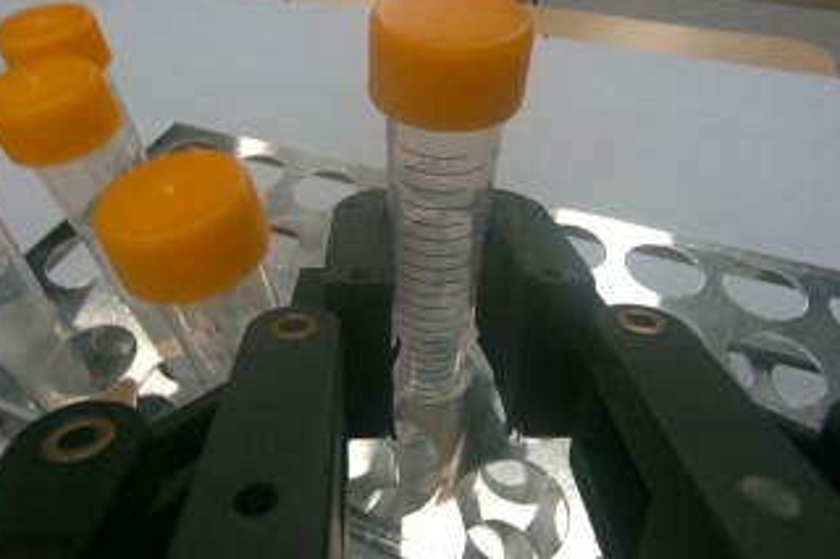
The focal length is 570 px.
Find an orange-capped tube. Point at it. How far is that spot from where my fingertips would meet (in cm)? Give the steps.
Where the fingertips would meet: at (438, 277), depth ≈ 11.2 cm
Orange-capped tube: at (182, 227), depth ≈ 6.9 cm
Ahead = object depth - fingertip depth = 6.9 - 11.2 = -4.3 cm
Right of the fingertips ≈ -3.4 cm
Down from the fingertips ≈ -0.9 cm
Straight-line distance = √(ahead² + right² + down²) = √((-4.3)² + (-3.4)² + (-0.9)²) = 5.6 cm
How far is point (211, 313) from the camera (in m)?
0.069
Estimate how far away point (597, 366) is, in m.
0.071
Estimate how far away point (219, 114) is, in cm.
33.1
